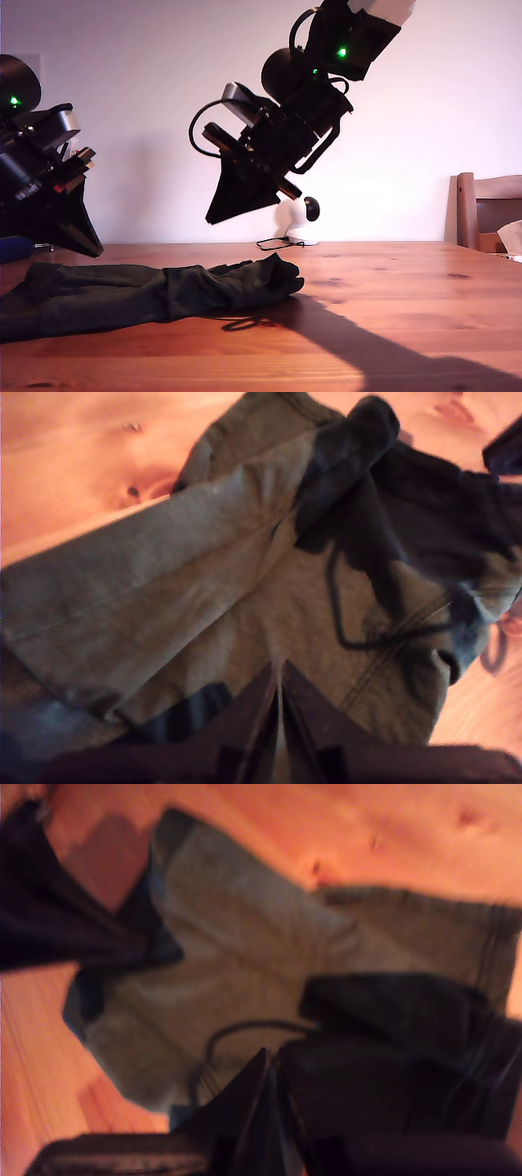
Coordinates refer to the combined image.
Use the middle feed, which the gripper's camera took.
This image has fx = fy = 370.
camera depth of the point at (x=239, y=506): 0.204 m
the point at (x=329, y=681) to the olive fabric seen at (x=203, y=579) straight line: 0.085 m
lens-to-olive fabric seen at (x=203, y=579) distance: 0.187 m
